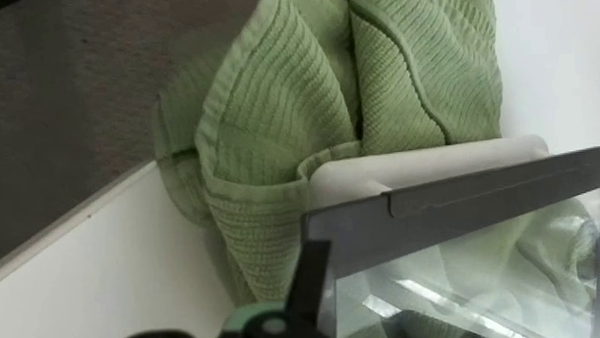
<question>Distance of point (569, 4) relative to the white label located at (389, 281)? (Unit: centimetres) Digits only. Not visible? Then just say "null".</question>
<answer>null</answer>
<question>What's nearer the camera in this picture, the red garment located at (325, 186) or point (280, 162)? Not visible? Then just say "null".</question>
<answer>null</answer>
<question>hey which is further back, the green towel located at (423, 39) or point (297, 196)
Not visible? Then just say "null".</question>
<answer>green towel located at (423, 39)</answer>
